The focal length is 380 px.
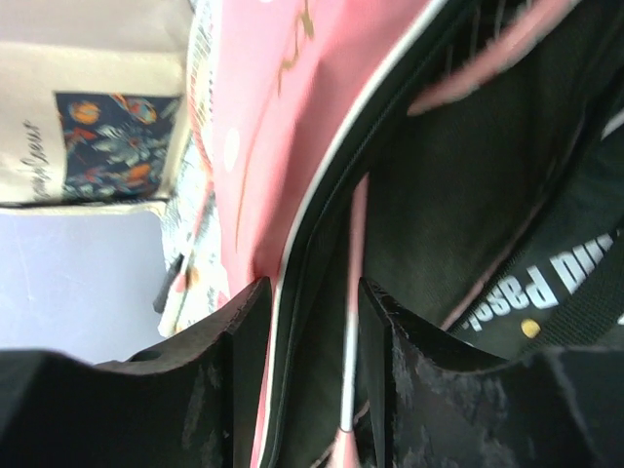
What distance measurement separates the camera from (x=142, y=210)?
2.153 feet

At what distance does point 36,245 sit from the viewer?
621 millimetres

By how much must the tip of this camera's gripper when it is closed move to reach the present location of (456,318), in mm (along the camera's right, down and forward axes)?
(78, 24, 56)

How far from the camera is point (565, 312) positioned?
0.17 metres

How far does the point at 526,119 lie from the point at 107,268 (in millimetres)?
710

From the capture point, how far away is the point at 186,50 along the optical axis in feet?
1.37

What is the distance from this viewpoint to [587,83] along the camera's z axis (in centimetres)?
15.2

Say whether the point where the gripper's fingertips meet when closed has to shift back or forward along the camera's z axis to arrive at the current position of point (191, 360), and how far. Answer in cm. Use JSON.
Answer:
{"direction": "back", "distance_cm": 7.9}

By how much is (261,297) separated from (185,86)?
399 millimetres

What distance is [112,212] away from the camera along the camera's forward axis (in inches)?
23.83

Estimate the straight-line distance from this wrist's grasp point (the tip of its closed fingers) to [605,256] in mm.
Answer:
120

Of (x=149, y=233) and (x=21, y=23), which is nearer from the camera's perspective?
(x=21, y=23)

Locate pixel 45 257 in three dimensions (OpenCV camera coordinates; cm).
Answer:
(-45.1, 3.3, 63.0)

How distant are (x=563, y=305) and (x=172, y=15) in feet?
1.57

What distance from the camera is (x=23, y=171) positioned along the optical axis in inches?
16.41

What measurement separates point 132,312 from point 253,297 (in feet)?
2.30

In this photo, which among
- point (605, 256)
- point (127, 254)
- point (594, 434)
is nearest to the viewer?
point (594, 434)

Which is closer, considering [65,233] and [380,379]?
[380,379]

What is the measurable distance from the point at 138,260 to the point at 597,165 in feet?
2.38

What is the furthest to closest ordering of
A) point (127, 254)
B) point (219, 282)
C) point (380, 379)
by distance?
point (127, 254) → point (219, 282) → point (380, 379)

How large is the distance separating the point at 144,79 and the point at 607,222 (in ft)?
1.43

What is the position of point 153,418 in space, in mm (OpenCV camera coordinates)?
(-23, 25, 53)

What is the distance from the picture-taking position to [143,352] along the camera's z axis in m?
0.08

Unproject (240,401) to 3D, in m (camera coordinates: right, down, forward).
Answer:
(-0.019, 0.040, 0.094)

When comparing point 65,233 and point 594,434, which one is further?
point 65,233

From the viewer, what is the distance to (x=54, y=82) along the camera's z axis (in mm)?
375

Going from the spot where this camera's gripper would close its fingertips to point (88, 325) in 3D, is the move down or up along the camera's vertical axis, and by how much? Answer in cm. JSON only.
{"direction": "down", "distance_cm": 13.7}
